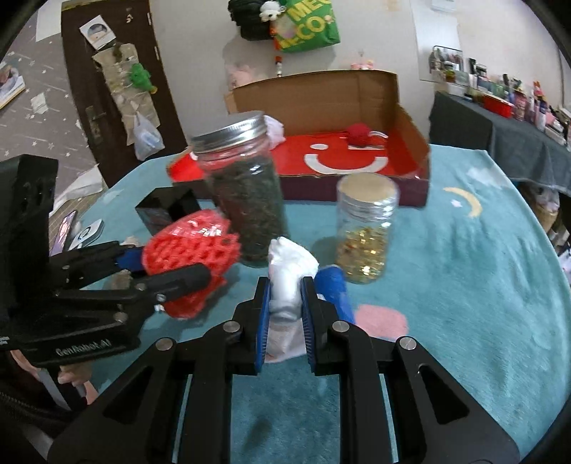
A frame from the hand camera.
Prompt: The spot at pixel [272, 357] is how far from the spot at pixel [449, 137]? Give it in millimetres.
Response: 1121 mm.

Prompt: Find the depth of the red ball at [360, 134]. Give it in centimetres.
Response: 34.8 cm.

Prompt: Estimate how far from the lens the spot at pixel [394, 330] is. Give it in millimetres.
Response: 128 mm.

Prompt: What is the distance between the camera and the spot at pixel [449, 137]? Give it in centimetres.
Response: 74.9 cm.

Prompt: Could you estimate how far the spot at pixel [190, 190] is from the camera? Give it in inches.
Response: 8.3 in.

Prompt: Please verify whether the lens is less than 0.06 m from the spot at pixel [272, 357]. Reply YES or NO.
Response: NO.

